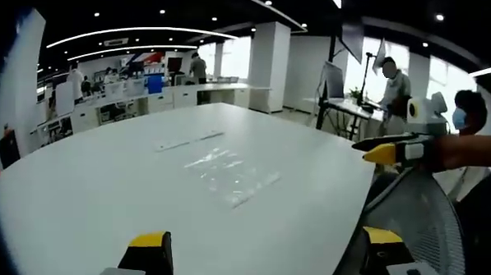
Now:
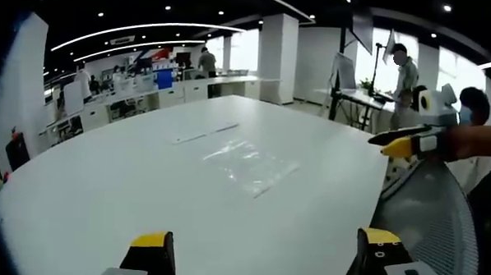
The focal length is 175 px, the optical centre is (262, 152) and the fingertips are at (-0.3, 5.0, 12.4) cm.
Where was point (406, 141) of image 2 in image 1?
[390, 147]
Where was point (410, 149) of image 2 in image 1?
[395, 156]
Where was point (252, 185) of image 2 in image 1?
[232, 194]
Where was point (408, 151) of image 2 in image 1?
[392, 158]
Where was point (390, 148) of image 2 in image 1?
[372, 154]
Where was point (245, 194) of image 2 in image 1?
[226, 203]
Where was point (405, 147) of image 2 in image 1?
[389, 154]
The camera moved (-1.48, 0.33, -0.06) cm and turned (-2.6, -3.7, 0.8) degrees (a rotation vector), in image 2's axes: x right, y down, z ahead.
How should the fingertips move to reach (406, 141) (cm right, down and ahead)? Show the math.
In image 1: (390, 147)
Lens distortion: too large to triangulate
Depth ~ 18.7 cm
Right of the camera ~ 20.7 cm
Down from the camera ~ -1.6 cm
Offset = (right, down, depth) - fingertips = (20.7, -1.6, 18.7) - (-0.3, 5.0, 12.4) = (21.0, -6.6, 6.3) cm
Would the fingertips close on that exact spot? no
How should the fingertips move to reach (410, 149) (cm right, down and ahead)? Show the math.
In image 1: (395, 156)
Lens distortion: too large to triangulate
Depth ~ 18.4 cm
Right of the camera ~ 21.3 cm
Down from the camera ~ -0.4 cm
Offset = (right, down, depth) - fingertips = (21.3, -0.4, 18.4) - (-0.3, 5.0, 12.4) = (21.6, -5.4, 6.0) cm
Would the fingertips close on that exact spot? no
